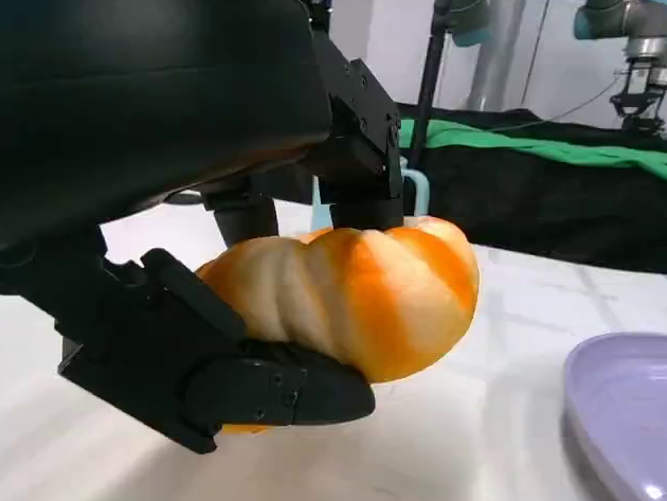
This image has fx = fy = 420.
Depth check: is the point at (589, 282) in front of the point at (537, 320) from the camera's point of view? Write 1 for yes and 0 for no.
0
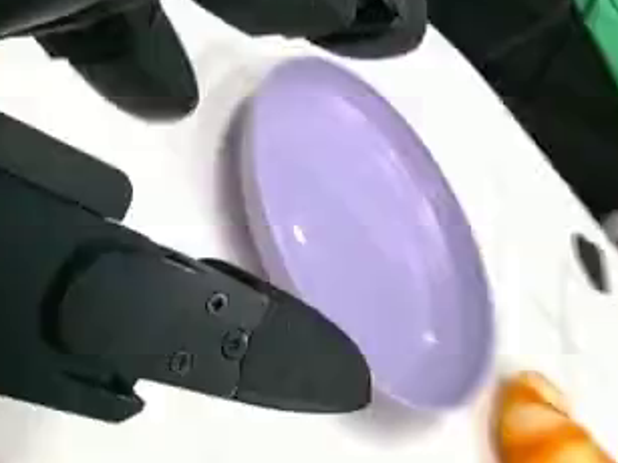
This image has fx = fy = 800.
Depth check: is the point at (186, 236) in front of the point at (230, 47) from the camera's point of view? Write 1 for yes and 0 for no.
1
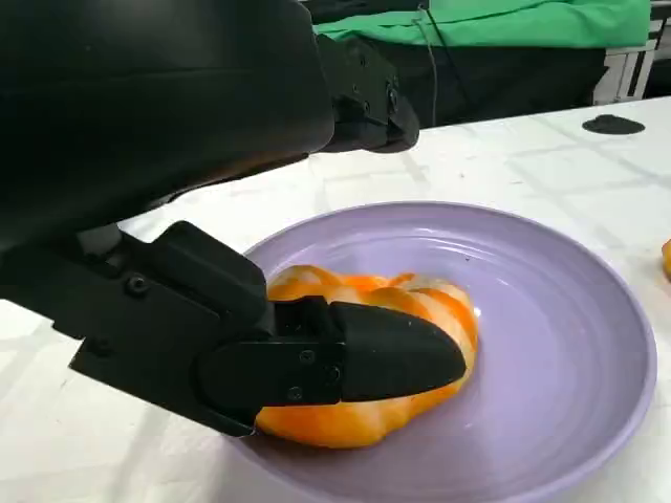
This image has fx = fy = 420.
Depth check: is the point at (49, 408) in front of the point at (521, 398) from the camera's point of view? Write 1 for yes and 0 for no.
0
